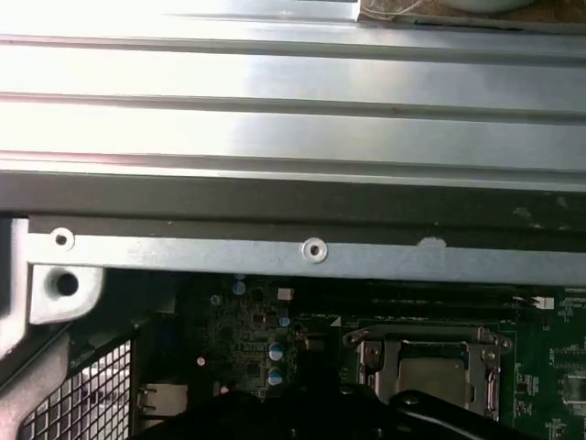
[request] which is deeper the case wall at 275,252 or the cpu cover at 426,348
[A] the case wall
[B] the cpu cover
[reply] B
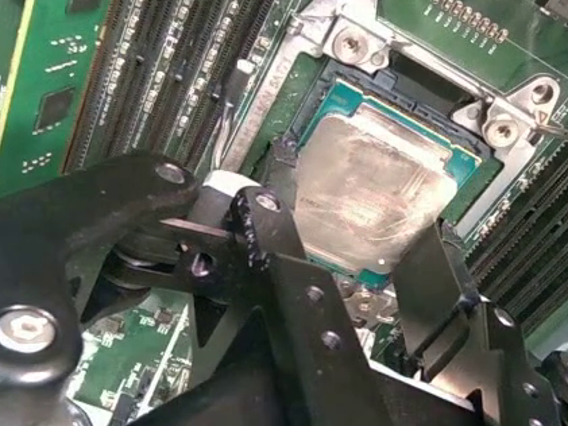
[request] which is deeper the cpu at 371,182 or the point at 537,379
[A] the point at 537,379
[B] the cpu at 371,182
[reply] B
